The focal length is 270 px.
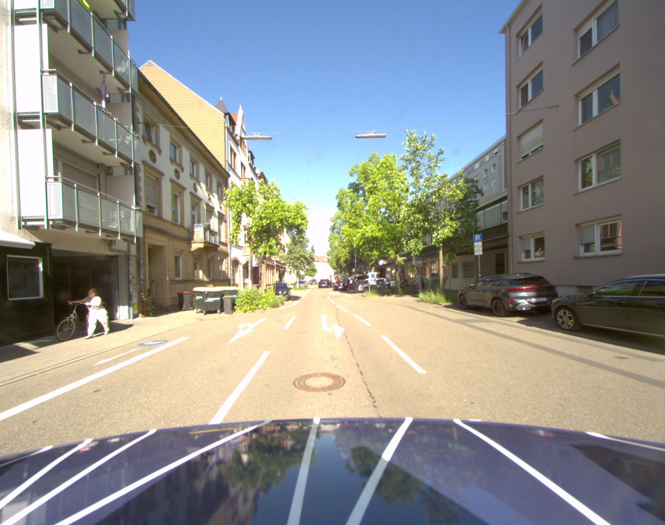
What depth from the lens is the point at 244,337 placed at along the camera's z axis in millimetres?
8164

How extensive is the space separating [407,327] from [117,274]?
11769 mm

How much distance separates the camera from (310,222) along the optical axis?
51.4ft

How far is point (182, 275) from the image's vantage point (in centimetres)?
1578

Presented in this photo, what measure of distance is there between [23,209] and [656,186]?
1891 centimetres

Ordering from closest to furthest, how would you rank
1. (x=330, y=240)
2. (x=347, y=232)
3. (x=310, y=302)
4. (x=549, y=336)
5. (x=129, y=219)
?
1. (x=549, y=336)
2. (x=129, y=219)
3. (x=310, y=302)
4. (x=347, y=232)
5. (x=330, y=240)

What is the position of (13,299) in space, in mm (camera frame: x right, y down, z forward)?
(-8667, 994, 6851)

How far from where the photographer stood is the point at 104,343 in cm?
754

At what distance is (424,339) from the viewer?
7.40 m

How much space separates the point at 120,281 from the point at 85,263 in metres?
1.79

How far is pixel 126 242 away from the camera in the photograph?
9.74 meters

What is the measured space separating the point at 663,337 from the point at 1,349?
48.8 feet

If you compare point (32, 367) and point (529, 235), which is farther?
point (529, 235)

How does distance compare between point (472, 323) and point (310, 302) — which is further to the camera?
point (310, 302)

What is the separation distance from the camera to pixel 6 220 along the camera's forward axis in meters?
6.76

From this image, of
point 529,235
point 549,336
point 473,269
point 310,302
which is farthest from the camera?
point 473,269

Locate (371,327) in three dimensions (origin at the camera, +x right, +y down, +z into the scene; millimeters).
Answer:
(1279, 2244, 9288)

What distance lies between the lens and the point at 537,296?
968 cm

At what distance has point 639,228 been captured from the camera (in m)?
10.1

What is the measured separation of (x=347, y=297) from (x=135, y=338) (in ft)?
58.0

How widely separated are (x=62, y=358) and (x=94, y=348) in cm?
103

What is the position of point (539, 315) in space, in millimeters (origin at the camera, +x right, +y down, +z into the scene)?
(7814, 2043, 10729)
